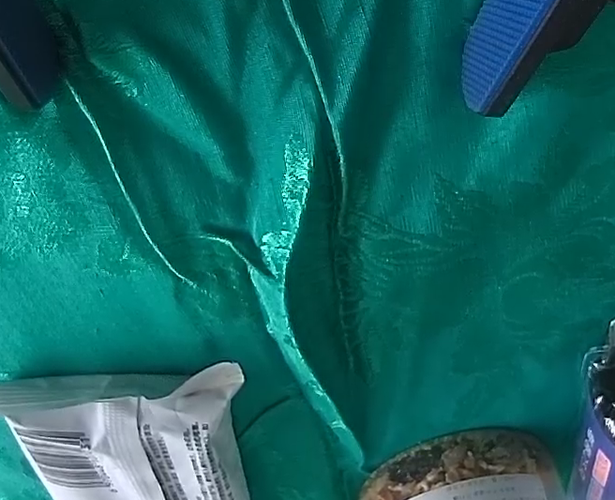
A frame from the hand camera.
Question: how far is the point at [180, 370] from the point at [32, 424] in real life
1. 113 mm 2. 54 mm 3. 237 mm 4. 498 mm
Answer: 2

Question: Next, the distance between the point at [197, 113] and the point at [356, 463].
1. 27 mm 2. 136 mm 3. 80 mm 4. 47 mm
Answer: 2

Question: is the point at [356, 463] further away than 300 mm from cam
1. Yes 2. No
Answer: 2

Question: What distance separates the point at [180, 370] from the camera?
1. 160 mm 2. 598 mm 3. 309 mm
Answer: 1

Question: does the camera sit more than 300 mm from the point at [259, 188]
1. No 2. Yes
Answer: 1

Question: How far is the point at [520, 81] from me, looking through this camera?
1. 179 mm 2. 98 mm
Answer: 2

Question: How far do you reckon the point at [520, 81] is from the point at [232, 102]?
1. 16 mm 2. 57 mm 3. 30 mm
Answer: 2

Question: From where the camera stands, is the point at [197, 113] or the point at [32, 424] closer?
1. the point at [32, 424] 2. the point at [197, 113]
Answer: 2

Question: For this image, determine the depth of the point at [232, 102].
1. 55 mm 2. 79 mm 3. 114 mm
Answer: 3

